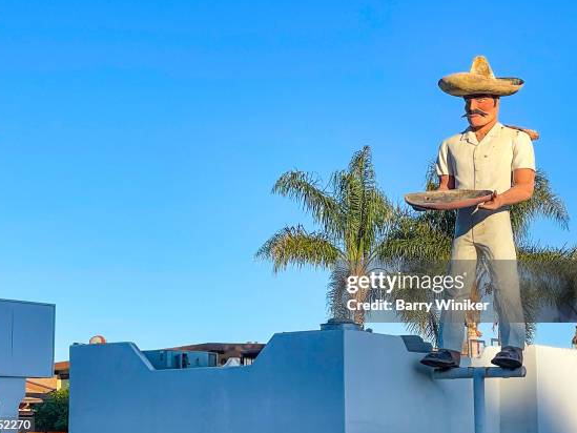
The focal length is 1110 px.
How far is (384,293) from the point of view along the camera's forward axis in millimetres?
20301

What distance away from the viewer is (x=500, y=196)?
11235mm

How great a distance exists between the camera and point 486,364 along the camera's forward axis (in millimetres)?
13596

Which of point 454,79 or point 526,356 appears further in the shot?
point 526,356

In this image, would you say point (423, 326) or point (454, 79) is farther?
point (423, 326)

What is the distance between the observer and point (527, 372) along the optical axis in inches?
544

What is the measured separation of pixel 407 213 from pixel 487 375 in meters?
11.3

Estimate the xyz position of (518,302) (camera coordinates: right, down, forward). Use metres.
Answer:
(2.37, 0.88, 11.51)

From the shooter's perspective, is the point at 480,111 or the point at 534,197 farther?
the point at 534,197

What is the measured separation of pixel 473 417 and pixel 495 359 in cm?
211

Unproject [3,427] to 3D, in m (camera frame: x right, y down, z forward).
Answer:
(-3.58, 2.65, 13.95)

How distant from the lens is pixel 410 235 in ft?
74.6

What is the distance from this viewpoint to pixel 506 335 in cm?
1148

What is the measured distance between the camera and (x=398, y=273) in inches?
876

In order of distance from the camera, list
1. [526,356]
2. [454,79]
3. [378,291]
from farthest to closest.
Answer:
1. [378,291]
2. [526,356]
3. [454,79]

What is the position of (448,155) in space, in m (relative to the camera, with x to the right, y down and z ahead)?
(1.71, -0.66, 11.96)

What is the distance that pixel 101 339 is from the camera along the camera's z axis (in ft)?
46.7

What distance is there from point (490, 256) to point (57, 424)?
1442 inches

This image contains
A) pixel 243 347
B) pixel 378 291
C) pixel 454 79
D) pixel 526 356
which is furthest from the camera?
pixel 378 291

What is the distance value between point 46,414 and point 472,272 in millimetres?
36802

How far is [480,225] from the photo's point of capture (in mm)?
11655

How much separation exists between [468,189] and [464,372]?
79.5 inches

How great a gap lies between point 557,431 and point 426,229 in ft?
29.4
